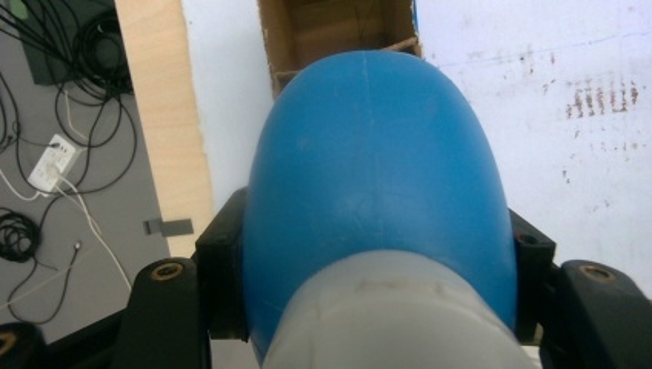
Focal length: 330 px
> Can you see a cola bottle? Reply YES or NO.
NO
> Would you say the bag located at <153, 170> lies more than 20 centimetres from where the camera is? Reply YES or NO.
I'd need a view that shows the bag, and this one doesn't.
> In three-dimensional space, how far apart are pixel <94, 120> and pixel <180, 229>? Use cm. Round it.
93 centimetres
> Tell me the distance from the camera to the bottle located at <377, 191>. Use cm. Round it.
7 centimetres
